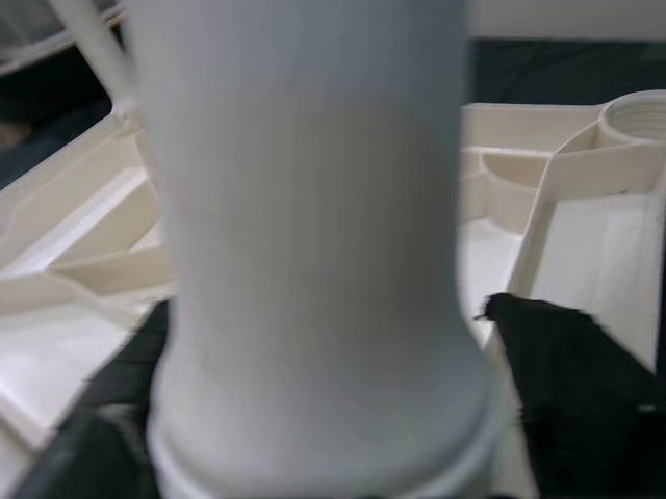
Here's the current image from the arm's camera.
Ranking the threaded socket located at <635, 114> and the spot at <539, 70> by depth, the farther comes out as the spot at <539, 70>.
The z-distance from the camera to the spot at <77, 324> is 28.1 centimeters.
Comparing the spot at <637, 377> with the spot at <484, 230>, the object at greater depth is the spot at <484, 230>.
